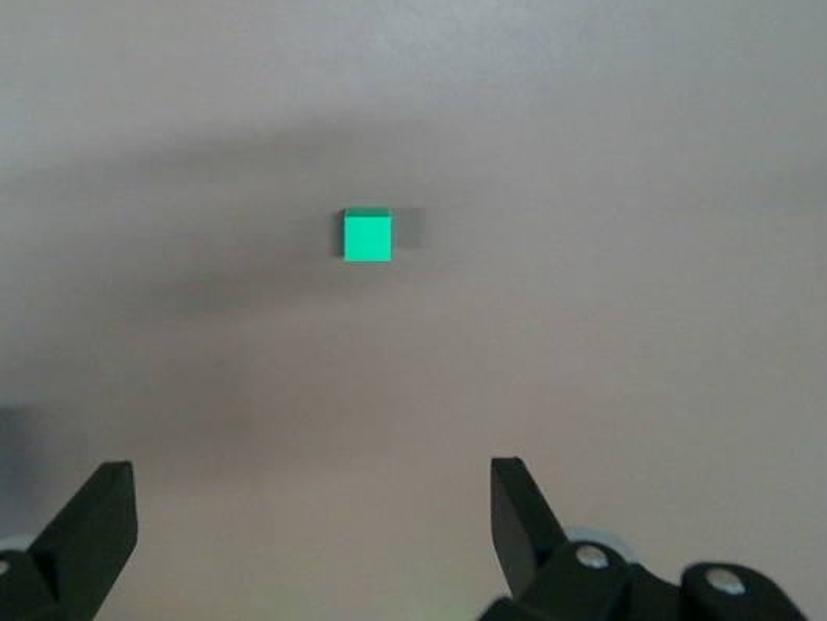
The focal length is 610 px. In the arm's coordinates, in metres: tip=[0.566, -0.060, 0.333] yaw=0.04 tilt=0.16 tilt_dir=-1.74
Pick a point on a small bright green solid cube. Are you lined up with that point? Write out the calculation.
Small bright green solid cube: pixel (366, 222)
Going straight down, the gripper lands at: (349, 214)
Offset right in the picture ~ 0.013 m
Offset up in the picture ~ -0.005 m
Picture right, in the arm's axes = (cos(yaw), sin(yaw)) = (cos(0.04), sin(0.04)) = (0.999, 0.040)
Picture up, in the arm's axes = (-sin(yaw), cos(yaw)) = (-0.040, 0.999)
Move = offset right * picture right + offset up * picture up = 0.013 * (0.999, 0.040) + (-0.005) * (-0.040, 0.999) = (0.013, -0.004) m
Goal = tip + move = (0.566, -0.060) + (0.013, -0.004) = (0.579, -0.064) m
Distance to move = sqrt(0.013**2 + (-0.004)**2) = 0.014 m
Lined up (within 0.02 m)? 0.014 < 0.02, so yes
